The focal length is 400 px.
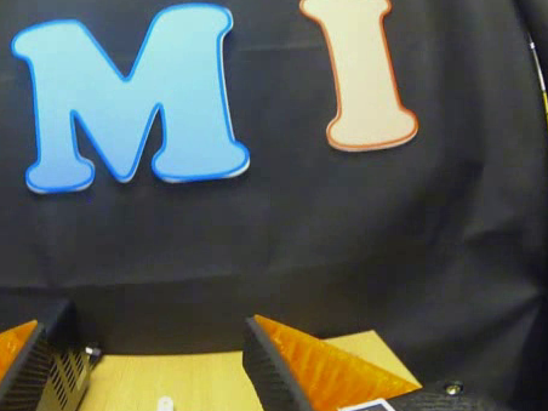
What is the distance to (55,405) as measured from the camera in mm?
353

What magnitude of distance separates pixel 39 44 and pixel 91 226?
32.0 cm

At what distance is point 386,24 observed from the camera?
21.69 inches

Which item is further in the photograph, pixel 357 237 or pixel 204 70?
pixel 357 237

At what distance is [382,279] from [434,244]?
0.381 feet

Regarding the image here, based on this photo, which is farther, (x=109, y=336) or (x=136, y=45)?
(x=109, y=336)

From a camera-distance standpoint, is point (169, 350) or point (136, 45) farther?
point (169, 350)

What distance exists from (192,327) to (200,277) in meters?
0.11

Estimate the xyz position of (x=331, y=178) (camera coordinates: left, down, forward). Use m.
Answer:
(-0.088, -0.043, 0.579)

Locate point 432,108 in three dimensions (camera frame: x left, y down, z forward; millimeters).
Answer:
(-276, -165, 592)

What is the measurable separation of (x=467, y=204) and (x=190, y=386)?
56.5cm

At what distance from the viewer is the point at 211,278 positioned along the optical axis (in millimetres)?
581

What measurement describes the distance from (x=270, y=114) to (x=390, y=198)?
24.5cm

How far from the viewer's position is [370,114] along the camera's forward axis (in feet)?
1.86

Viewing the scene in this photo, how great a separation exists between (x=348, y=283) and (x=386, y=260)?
0.08 metres

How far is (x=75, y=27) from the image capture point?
44.2cm

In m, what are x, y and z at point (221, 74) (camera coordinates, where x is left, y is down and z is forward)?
(0.066, -0.205, 0.508)

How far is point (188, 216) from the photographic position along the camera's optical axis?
21.47 inches

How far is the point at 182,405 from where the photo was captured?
19.53 inches

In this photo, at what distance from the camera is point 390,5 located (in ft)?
1.80

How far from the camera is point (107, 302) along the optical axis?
21.87 inches
